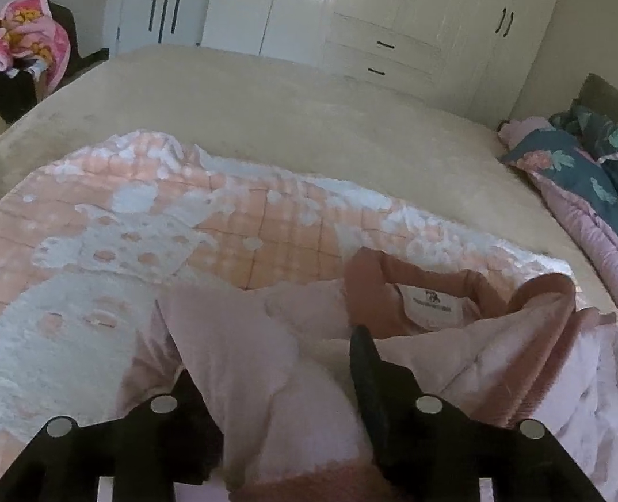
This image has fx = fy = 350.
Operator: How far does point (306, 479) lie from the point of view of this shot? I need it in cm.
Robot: Depth: 7.4 cm.
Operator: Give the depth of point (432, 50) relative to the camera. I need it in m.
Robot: Looks like 2.103 m.
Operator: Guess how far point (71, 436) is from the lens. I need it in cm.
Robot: Depth: 6.1 cm.
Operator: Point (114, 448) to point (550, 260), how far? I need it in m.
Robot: Roughly 0.805 m.
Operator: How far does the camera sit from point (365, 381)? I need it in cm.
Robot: Estimated at 9.5 cm.
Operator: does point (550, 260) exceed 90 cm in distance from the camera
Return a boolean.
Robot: False
